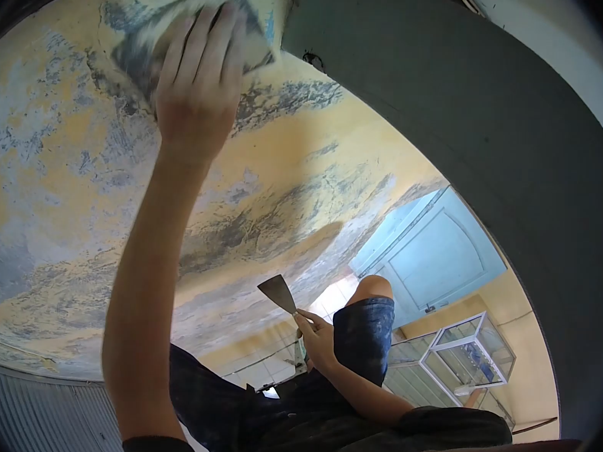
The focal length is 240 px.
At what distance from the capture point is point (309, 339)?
1.510 ft

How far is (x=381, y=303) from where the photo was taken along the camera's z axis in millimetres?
532

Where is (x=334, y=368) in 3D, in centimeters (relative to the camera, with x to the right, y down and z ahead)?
(6.9, 28.8, 41.0)

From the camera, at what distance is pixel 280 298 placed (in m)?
0.55

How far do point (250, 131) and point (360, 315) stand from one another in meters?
0.46

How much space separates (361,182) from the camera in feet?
2.17

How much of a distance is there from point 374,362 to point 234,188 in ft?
1.55

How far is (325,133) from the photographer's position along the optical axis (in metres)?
0.41

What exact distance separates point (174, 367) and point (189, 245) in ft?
0.98

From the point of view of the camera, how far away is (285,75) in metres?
0.26

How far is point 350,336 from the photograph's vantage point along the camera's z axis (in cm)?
51.0

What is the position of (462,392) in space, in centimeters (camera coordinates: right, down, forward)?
(131.1, 131.8, 118.5)

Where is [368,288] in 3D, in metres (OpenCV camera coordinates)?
(0.174, 0.159, 0.576)

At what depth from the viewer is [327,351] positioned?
1.437ft

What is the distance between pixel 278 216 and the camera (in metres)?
0.57

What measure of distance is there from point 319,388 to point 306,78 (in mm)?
657
